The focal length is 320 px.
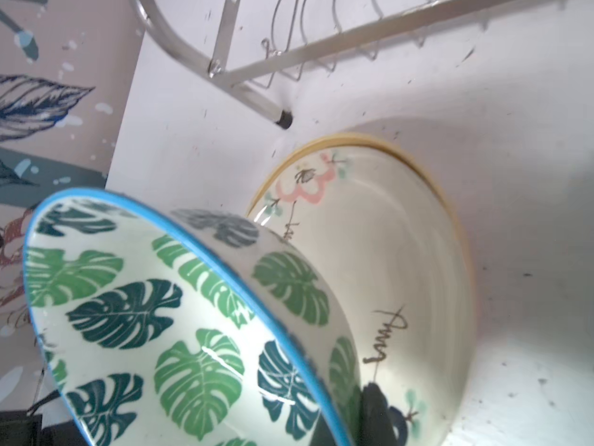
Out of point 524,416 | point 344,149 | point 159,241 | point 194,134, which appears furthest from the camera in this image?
point 194,134

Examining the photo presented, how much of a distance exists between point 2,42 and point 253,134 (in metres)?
0.500

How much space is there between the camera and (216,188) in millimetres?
391

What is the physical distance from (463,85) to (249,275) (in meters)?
0.205

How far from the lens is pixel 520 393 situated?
15.1 centimetres

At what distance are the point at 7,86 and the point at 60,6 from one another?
15.6cm

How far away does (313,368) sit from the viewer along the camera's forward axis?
65mm

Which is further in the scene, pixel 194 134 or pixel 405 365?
pixel 194 134

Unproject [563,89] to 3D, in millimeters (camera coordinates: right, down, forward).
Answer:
(153, -73, 159)

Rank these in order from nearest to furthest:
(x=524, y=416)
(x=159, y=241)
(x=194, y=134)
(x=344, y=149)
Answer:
(x=159, y=241), (x=524, y=416), (x=344, y=149), (x=194, y=134)

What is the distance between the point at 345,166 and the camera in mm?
215

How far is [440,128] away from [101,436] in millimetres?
231

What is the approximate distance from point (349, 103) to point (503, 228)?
0.161 meters

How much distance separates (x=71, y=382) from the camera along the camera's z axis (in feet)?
0.438

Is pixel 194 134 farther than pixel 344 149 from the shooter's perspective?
Yes

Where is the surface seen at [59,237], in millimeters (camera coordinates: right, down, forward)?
(-69, 4, 110)

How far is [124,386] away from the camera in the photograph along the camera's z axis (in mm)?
140

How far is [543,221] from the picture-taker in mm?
156

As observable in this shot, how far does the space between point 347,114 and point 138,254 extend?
0.657ft

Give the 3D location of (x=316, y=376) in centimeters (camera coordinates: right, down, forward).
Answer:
(0.4, 2.8, 6.4)

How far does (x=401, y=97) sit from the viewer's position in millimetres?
235

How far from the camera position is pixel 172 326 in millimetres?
146

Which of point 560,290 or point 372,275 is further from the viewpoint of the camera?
point 372,275
